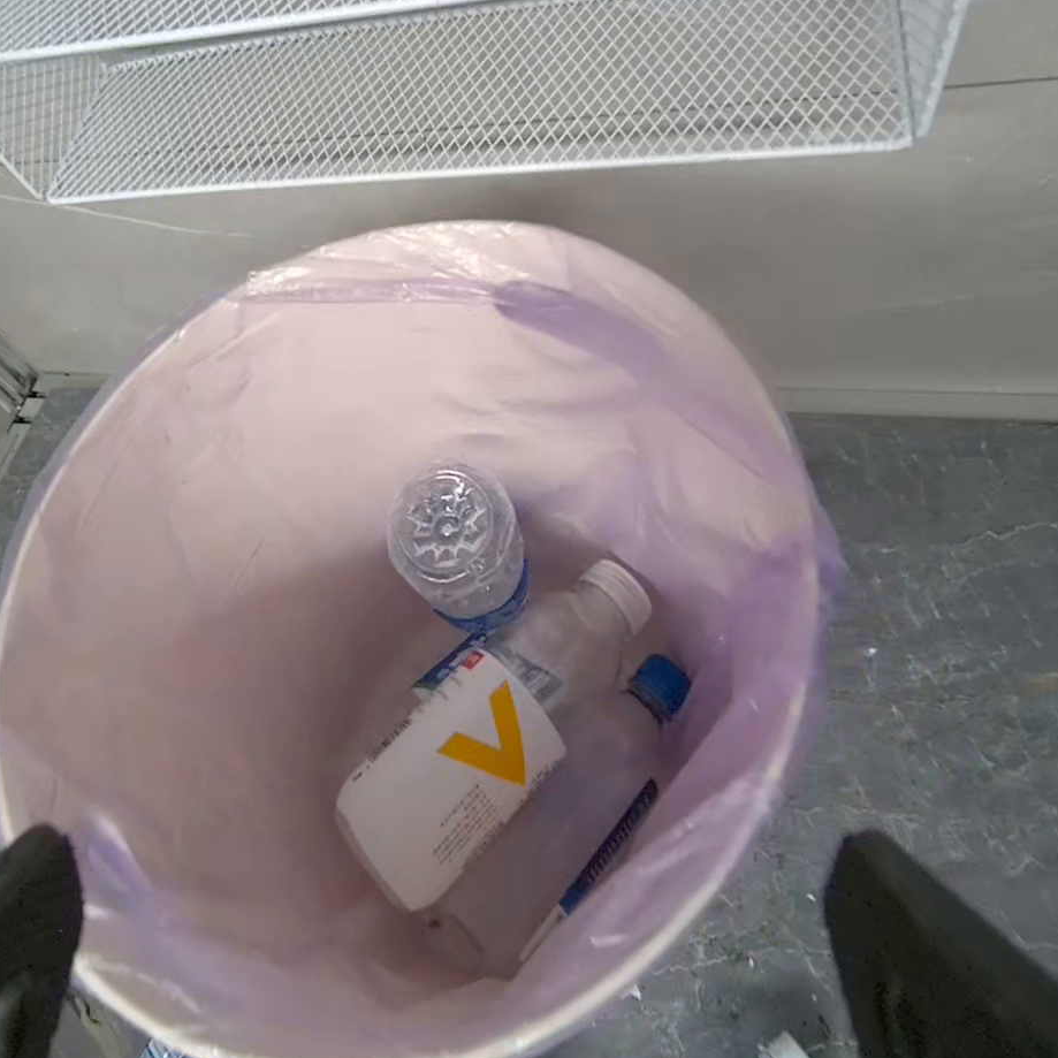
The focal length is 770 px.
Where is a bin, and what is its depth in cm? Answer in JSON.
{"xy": [217, 638], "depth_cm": 36.9}
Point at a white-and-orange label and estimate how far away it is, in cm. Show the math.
Location: (431, 797)
Endpoints: (394, 730), (497, 829)
Apparent size = sqrt((497 - 394)^2 + (829 - 730)^2) = 143 px
Actual size ≈ 6.3 cm
Depth = focal length * actual size / apparent size = 770 * 6.3 / 143 = 33.9 cm
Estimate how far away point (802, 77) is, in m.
0.320
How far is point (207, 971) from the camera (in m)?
0.210
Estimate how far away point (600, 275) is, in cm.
28.9
